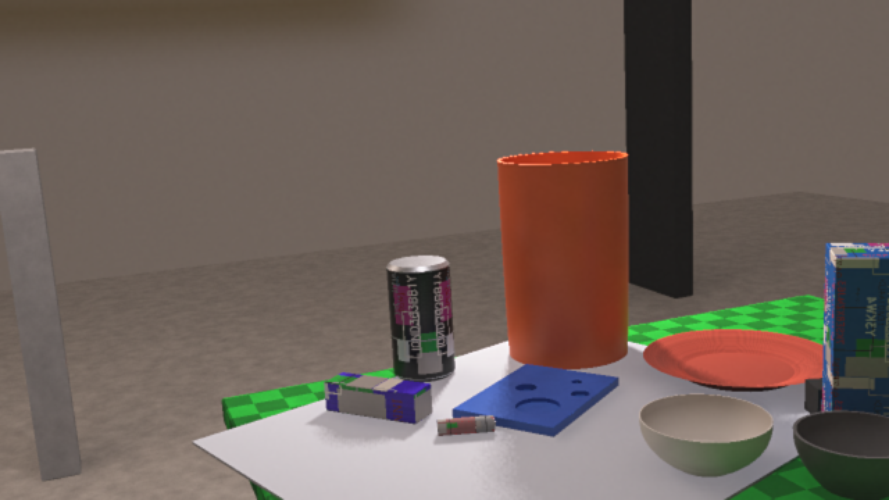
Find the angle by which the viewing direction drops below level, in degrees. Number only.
11

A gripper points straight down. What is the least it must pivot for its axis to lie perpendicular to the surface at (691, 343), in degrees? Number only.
20

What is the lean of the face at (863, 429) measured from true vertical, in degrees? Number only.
16

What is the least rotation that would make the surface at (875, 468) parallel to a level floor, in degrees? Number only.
80

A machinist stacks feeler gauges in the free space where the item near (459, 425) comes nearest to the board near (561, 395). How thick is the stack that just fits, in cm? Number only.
0.5

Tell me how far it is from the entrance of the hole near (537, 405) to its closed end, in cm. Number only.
0.4

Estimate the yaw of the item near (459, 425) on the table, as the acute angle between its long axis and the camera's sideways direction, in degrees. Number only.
3

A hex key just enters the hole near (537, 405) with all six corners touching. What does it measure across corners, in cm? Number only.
4.1

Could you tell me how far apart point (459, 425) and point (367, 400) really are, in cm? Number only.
10.2

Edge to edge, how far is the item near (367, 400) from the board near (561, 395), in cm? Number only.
2.3

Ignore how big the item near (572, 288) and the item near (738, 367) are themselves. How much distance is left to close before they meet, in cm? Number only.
2.8

